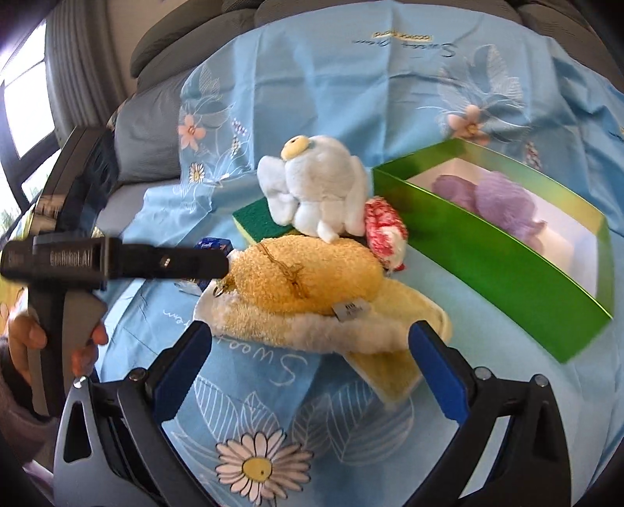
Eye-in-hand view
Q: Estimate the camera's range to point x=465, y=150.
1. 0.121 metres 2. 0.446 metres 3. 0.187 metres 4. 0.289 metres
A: 4.
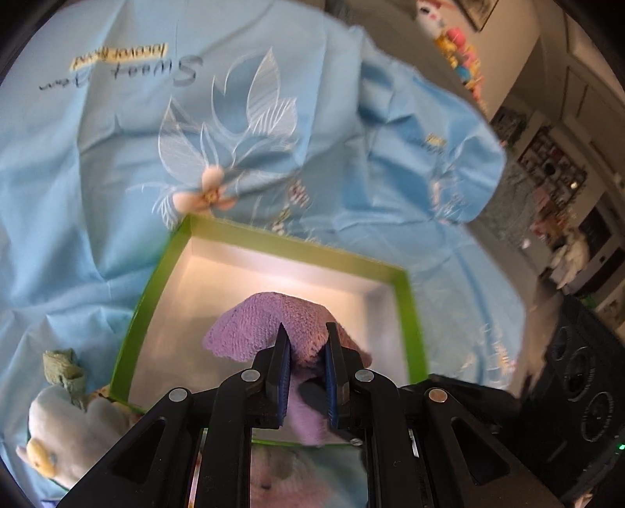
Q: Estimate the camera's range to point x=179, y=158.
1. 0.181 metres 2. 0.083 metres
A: 1.
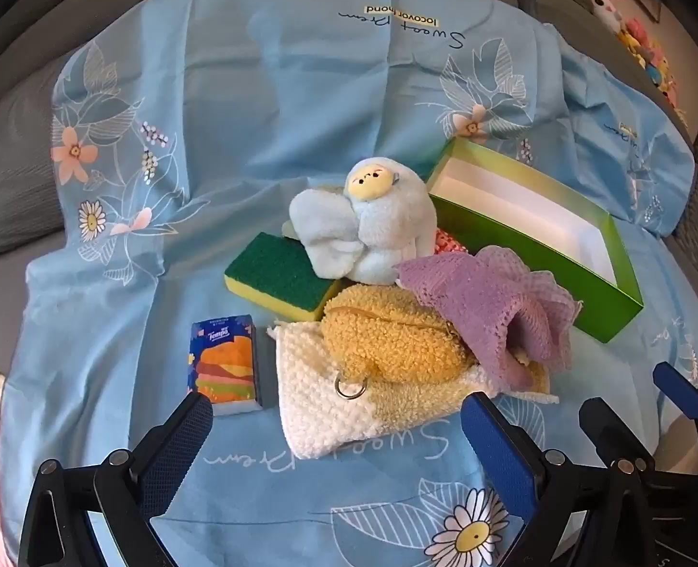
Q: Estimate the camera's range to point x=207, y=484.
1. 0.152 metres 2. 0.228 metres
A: 1.
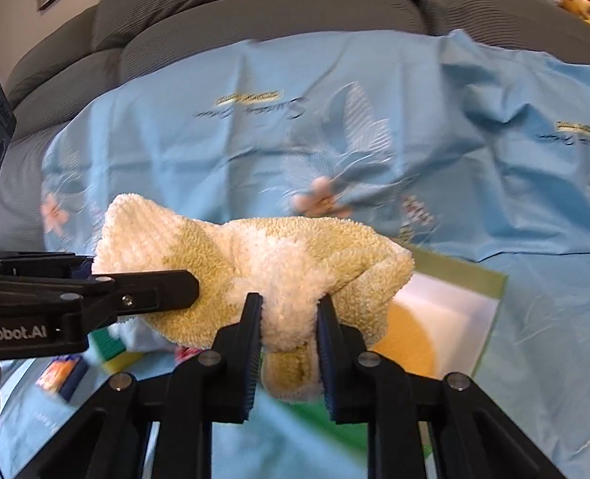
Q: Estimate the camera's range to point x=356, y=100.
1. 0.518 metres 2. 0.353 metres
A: 2.
